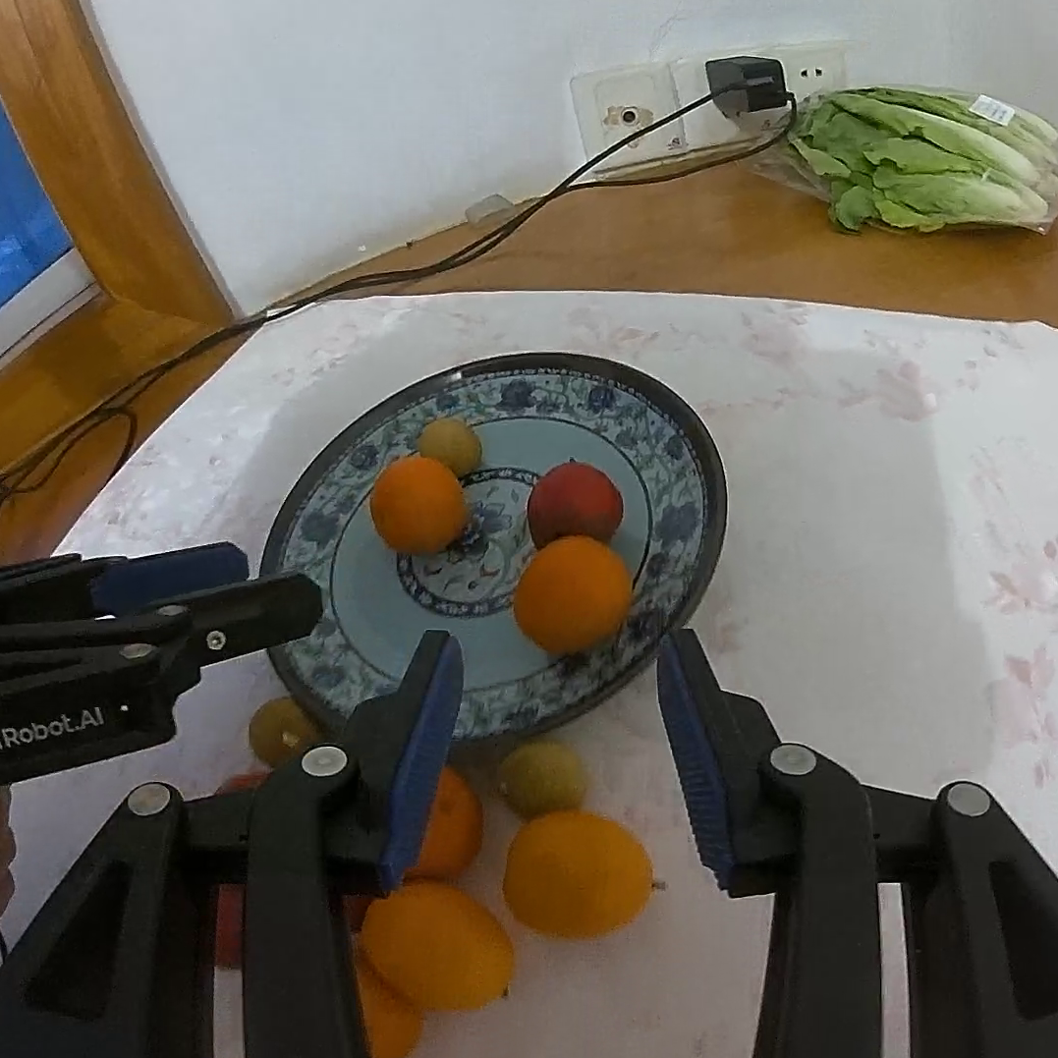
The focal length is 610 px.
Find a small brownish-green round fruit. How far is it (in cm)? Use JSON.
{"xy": [542, 777], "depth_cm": 14.3}
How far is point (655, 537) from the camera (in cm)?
20.0
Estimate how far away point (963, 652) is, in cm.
14.9
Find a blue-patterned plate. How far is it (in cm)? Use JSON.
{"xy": [537, 414], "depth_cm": 25.7}
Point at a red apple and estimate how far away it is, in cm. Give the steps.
Location: (575, 498)
Edges: (528, 506), (622, 499)
Size in pixels = √((622 - 528)² + (506 - 499)²) = 94 px
True size ≈ 3.0 cm
Distance = focal length × true size / size in pixels = 610 × 3.0 / 94 = 19.5 cm
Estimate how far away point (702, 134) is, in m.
0.452
